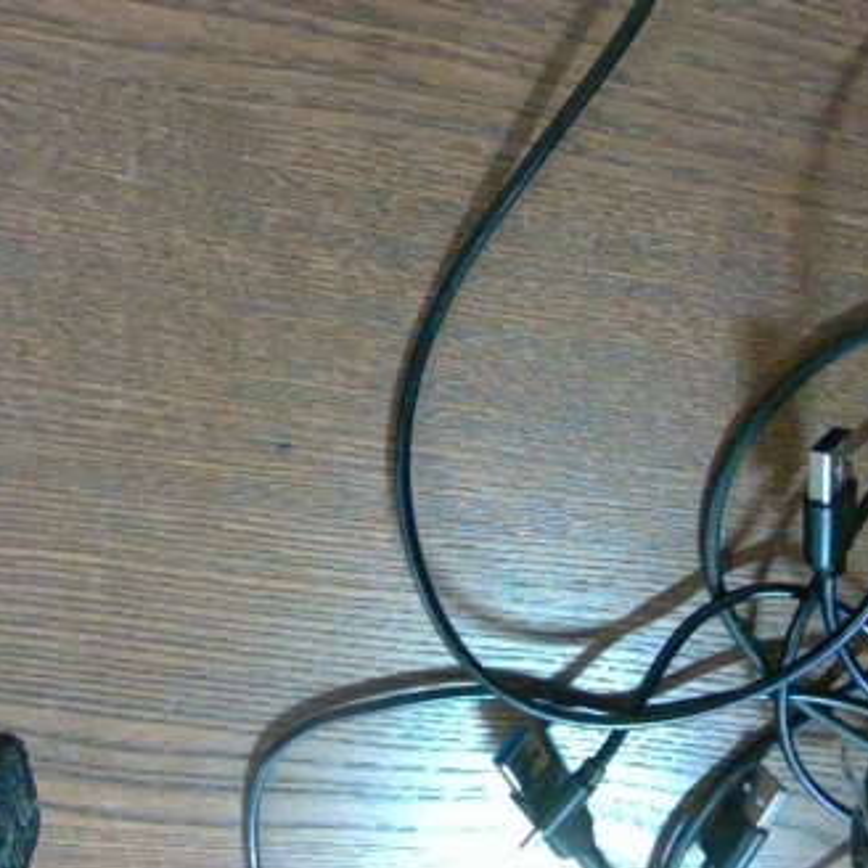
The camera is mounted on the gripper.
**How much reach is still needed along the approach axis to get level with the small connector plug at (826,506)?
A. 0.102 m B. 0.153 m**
A

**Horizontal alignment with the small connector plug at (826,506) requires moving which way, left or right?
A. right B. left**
A

